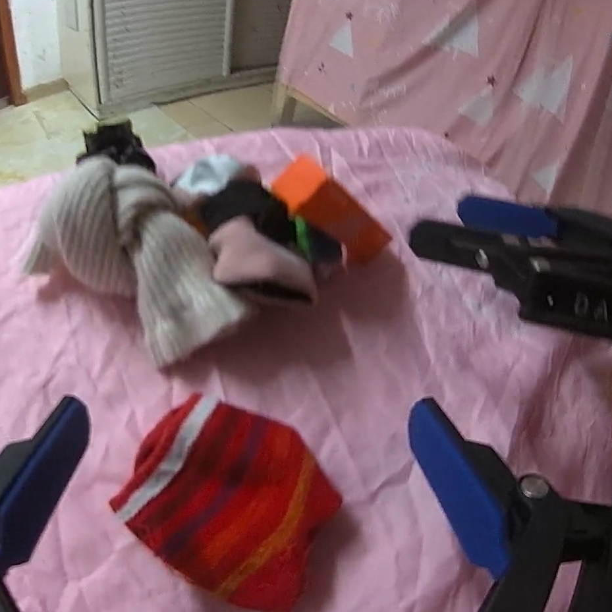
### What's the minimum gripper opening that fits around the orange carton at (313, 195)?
I'd estimate 2.3 centimeters.

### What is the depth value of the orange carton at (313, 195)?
Depth: 17.5 centimeters.

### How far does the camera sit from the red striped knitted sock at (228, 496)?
It's roughly 13.2 centimeters from the lens.

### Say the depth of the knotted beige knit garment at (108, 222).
The depth is 17.3 centimeters.

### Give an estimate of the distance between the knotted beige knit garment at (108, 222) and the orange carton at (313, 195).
It comes to 9.2 centimeters.

